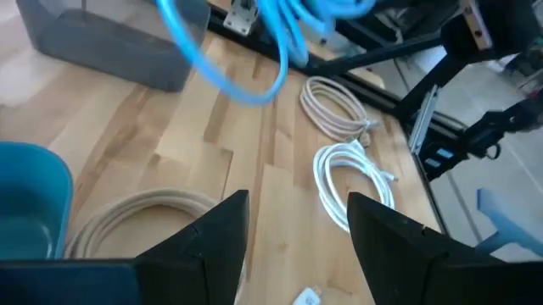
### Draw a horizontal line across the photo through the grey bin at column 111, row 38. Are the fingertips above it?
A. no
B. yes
A

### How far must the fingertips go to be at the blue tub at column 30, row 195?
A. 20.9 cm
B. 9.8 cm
A

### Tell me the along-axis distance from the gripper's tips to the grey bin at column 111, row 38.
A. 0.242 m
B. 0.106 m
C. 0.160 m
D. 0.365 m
A

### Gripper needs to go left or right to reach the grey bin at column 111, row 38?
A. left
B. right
A

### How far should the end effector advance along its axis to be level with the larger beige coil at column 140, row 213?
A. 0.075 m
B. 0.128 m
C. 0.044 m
B

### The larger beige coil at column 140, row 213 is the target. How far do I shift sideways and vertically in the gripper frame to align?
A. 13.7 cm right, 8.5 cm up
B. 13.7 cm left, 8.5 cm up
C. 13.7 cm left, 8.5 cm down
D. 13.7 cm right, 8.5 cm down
C

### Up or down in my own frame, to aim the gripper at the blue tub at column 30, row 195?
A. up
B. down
B

